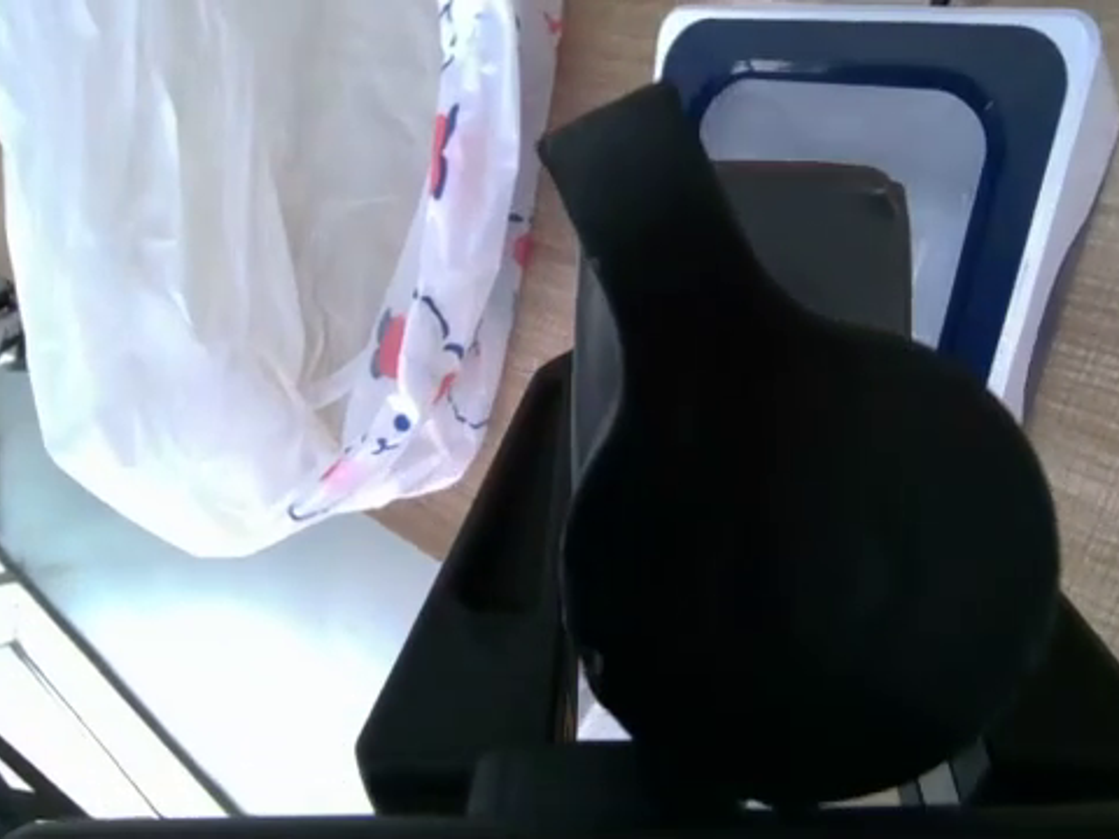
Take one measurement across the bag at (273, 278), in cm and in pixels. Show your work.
True size ≈ 19.0 cm
Endpoints: (17, 278), (518, 278)
Apparent size = 518 - 17 = 501 px
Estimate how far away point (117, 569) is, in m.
2.110
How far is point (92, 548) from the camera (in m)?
2.183
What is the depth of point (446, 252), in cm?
23.1
